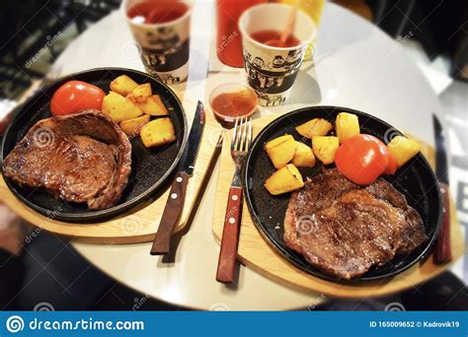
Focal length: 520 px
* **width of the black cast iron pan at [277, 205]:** 24.9 centimeters
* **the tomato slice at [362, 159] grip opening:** 6.6 centimeters
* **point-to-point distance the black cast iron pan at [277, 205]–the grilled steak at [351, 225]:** 9.1 centimeters
